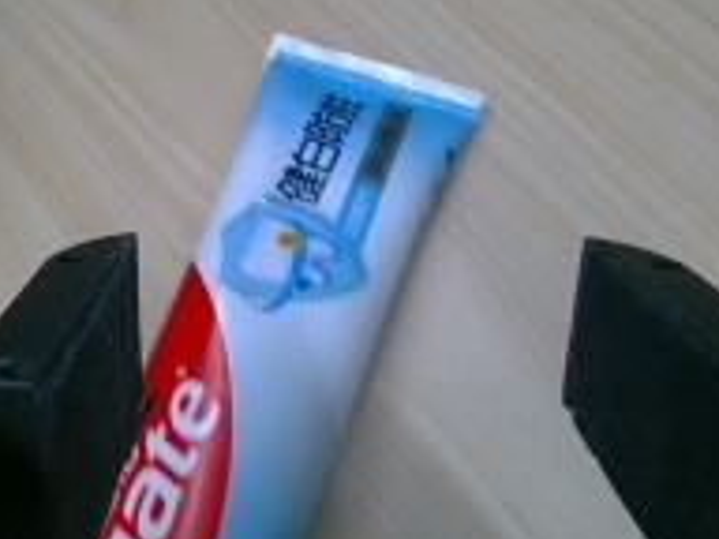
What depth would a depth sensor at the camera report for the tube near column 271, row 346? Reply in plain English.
Relative to the camera, the tube near column 271, row 346 sits at a depth of 161 mm.
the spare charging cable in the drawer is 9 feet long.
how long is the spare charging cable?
9 feet
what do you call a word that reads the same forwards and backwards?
a word that reads the same both ways is called a palindrome.
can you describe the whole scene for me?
a colgate toothpaste tube in blue, white and red lies at an angle on a light wood-grain surface. two dark gripper fingers show at the left and right edges, and the picture is a bit blurry.
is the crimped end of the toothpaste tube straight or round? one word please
straight
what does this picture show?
it shows a tube of colgate toothpaste lying on a pale wooden surface between two black gripper fingers.
